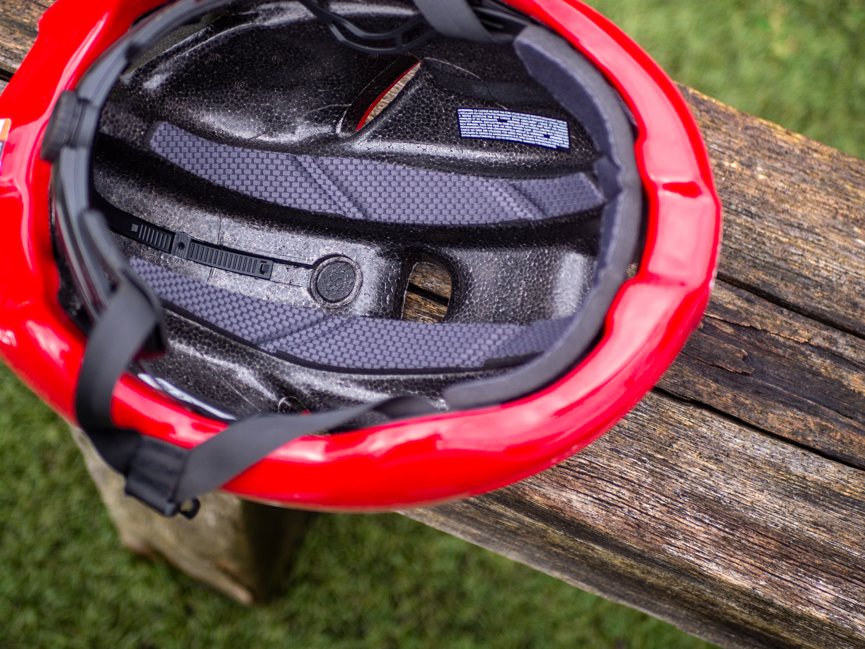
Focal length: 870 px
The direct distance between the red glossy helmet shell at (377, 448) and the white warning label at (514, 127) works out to 0.154 m.
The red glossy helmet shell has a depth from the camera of 0.291 m.
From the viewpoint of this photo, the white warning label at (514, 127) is 0.372 m away.
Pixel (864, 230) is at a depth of 0.412 m.
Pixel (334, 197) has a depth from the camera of 0.408 m.
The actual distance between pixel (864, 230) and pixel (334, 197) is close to 0.251 m.
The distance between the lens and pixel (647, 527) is 0.376 m.
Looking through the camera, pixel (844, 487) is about 0.384 m away.
